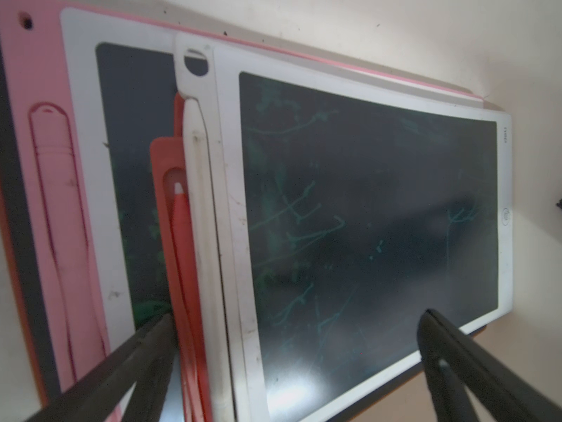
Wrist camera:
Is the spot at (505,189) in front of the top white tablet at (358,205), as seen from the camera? no
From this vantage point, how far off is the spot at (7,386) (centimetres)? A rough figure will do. Close to 8 centimetres.
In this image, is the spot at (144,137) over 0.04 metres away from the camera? yes
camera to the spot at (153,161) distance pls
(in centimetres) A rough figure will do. I'd estimate 9 centimetres.
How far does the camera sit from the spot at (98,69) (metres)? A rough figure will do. 0.08 metres or so.
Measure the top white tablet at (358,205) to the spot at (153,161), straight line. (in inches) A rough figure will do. Roughly 4 inches.
